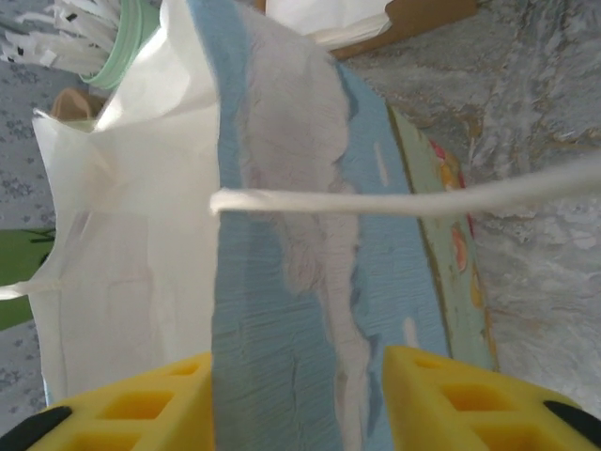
1. Determine whether the gripper is lined up with the paper bag located at (119, 293) to a tolerance of 5 cm. Answer yes or no.
No
2. Approach-axis distance from fingertips to the paper bag located at (119, 293), please. Use cm. Use a full sentence.
The forward offset of the paper bag located at (119, 293) from the gripper's fingertips along the tool axis is 7.7 cm.
